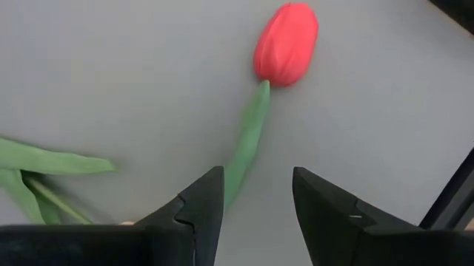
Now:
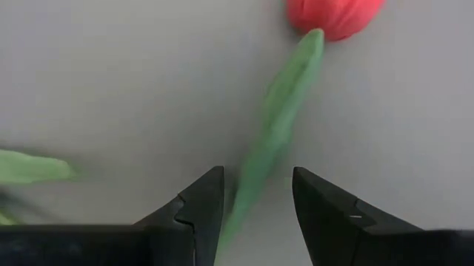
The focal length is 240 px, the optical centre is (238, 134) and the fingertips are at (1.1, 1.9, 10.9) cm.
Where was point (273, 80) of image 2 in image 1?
[244, 108]
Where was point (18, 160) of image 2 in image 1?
[77, 159]
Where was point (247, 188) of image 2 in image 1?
[229, 188]
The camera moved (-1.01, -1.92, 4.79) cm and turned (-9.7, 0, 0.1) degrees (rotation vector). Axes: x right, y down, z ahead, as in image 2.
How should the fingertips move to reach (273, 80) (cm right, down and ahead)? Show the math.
In image 1: (244, 108)
Lens distortion: small
Corrected for the turn = (244, 108) rotated by (9.7, 0, -0.1) degrees = (244, 66)
Shift in x = 244 - 273 = -29 px
Pixels from centre = 244 - 238 = 6 px
Depth = (focal length × move right - pixels from centre × move ahead) / shift = (240 × (-1.01) - 6 × 4.79) / (-29) = (-242.4 - 28.74) / (-29) = -271.14 / (-29) = 9.3 cm
Right of the camera = (x - centre x) × depth / focal length = (273 - 238) × 9.3 / 240 = 1.4 cm
Down from the camera = (y - centre y) × depth / focal length = (80 - 134) × 9.3 / 240 = -2.1 cm
From the fingertips = (right, down, depth) - fingertips = (1.4, -2.1, 9.3) - (1.1, 1.9, 10.9) = (0.3, -4.0, -1.6) cm
Would the fingertips close on that exact spot? no
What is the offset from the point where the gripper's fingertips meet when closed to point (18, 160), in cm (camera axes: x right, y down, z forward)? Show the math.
In image 1: (77, 159)
Lens distortion: small
Corrected for the turn = (77, 159) rotated by (9.7, 0, -0.1) degrees = (78, 119)
Shift in x = 78 - 18 = 60 px
Pixels from centre = 78 - 238 = -160 px
Depth = (focal length × move right - pixels from centre × move ahead) / shift = (240 × (-1.01) - (-160) × 4.79) / 60 = (-242.4 - (-766.4)) / 60 = 524 / 60 = 8.7 cm
Right of the camera = (x - centre x) × depth / focal length = (18 - 238) × 8.7 / 240 = -8.0 cm
Down from the camera = (y - centre y) × depth / focal length = (160 - 134) × 8.7 / 240 = 0.9 cm
From the fingertips = (right, down, depth) - fingertips = (-8.0, 0.9, 8.7) - (1.1, 1.9, 10.9) = (-9.1, -1.0, -2.2) cm
Would the fingertips close on that exact spot? no
